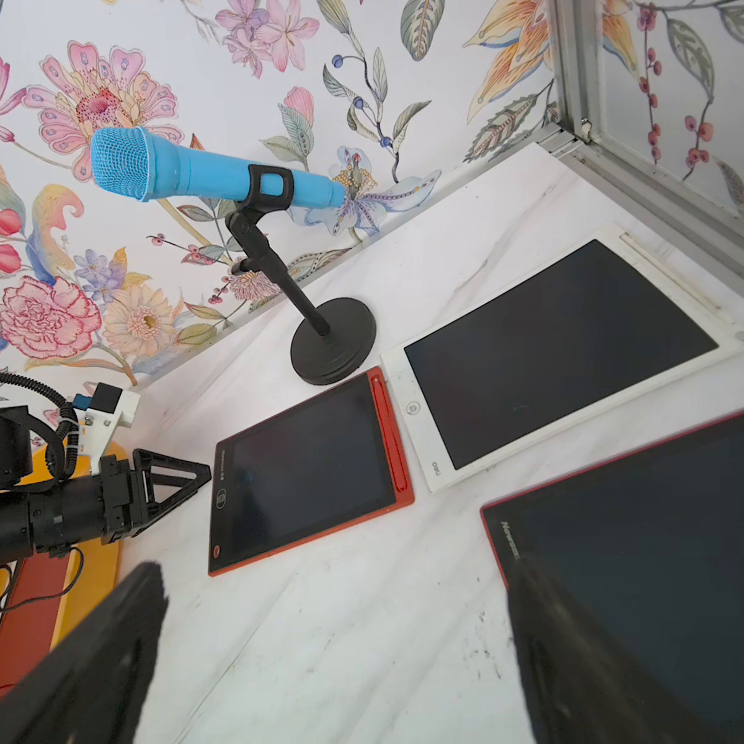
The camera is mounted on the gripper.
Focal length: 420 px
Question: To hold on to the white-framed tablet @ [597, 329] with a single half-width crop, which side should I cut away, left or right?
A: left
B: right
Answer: A

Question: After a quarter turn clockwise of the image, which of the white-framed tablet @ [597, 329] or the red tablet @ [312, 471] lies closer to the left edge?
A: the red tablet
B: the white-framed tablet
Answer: A

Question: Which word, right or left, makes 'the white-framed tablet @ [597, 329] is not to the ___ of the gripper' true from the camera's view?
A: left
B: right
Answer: A

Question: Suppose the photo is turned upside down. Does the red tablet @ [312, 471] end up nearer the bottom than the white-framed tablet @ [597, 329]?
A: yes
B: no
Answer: B

